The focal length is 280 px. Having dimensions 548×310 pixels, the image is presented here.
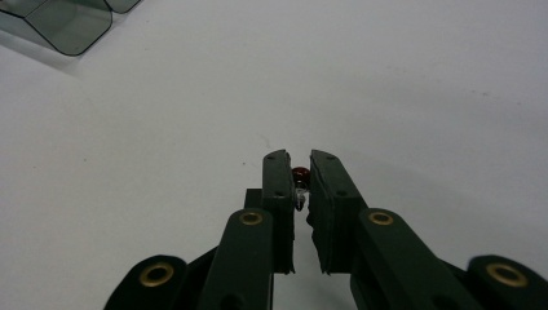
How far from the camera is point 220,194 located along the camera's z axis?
0.149 m

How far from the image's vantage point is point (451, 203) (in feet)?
0.406

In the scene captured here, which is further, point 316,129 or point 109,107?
point 109,107

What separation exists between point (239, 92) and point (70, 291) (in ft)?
0.467

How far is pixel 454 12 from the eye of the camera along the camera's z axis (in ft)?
0.591

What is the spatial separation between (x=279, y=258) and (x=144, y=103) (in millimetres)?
164

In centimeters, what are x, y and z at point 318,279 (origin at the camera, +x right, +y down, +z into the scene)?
(2.0, 5.3, 11.9)

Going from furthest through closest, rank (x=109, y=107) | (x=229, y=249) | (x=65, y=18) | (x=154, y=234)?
(x=65, y=18) → (x=109, y=107) → (x=154, y=234) → (x=229, y=249)

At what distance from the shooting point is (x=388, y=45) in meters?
0.178

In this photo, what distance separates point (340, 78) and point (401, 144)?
56 millimetres

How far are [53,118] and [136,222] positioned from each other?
127 mm

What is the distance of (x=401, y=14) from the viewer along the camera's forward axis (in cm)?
18.9

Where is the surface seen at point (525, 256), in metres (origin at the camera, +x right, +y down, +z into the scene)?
(0.099, 0.039, 0.109)

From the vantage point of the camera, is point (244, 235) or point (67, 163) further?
point (67, 163)

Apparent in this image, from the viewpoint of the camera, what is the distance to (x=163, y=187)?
159 millimetres

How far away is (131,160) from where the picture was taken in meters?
0.173

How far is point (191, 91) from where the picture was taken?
7.62 inches

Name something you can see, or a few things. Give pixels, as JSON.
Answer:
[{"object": "small red bead", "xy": [299, 173]}]
